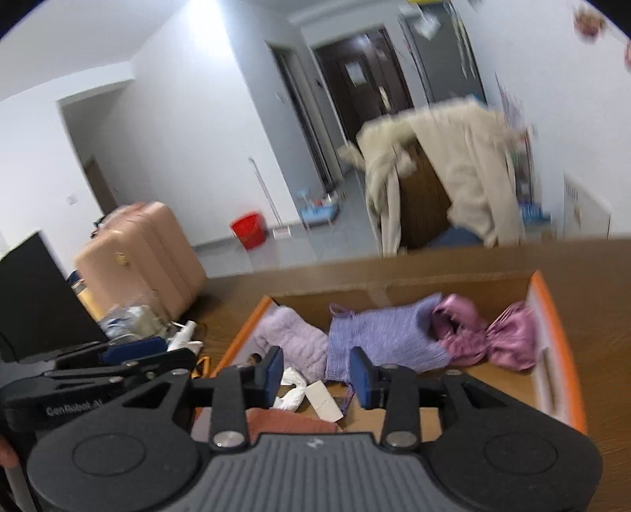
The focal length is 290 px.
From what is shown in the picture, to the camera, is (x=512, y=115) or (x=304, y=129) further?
(x=304, y=129)

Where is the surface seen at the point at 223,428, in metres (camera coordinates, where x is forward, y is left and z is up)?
(0.058, 0.021, -0.033)

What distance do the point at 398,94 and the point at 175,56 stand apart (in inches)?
119.71

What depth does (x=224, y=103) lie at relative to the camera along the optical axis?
2244mm

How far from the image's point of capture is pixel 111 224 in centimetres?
49.5

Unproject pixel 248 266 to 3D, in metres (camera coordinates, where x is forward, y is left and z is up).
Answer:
(2.606, 0.628, 0.160)

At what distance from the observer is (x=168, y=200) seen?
3.147 metres

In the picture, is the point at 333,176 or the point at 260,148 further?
the point at 333,176

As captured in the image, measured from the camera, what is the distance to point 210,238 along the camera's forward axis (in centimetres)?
332.3

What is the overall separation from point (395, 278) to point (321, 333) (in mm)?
171

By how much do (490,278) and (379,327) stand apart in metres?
0.130

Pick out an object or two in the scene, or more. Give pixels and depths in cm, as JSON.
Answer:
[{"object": "purple knit cloth", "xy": [378, 334], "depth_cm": 30.0}, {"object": "fluffy lilac roll", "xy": [291, 343], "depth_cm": 31.7}, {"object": "white card", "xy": [323, 400], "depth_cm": 26.5}, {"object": "orange-rimmed cardboard box", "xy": [560, 354], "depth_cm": 16.4}, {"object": "red bucket", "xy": [247, 230], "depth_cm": 289.8}]

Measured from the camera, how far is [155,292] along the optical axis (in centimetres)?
49.2

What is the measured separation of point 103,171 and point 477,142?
175.98 inches

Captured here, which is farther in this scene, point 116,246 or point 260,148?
point 260,148

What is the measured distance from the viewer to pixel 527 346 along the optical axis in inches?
8.60

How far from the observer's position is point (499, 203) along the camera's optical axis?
73.8cm

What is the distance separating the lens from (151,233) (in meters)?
0.488
